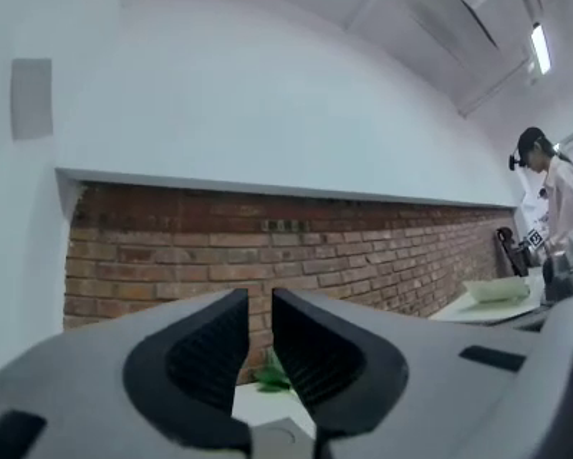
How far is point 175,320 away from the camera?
0.079 meters

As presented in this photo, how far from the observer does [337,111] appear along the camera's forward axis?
101.6 centimetres

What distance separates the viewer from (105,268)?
557 mm

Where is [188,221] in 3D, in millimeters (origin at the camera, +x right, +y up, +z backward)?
(-346, 20, -719)

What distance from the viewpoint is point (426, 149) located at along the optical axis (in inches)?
56.04

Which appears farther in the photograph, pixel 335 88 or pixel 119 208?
pixel 335 88

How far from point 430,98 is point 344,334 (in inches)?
114.64

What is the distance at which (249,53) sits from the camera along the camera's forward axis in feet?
2.764

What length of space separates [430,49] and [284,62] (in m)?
2.295

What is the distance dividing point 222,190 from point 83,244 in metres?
0.511

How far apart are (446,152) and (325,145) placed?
4.837 ft

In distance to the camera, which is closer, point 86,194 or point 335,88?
point 86,194

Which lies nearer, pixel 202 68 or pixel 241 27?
pixel 202 68

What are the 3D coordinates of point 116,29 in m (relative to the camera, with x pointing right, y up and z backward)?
(-0.754, 0.865, -0.520)

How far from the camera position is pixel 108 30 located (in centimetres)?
46.1

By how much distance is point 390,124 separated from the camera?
125.5 cm

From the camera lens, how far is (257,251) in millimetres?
817

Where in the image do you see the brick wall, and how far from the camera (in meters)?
[159, 247], 0.655 meters
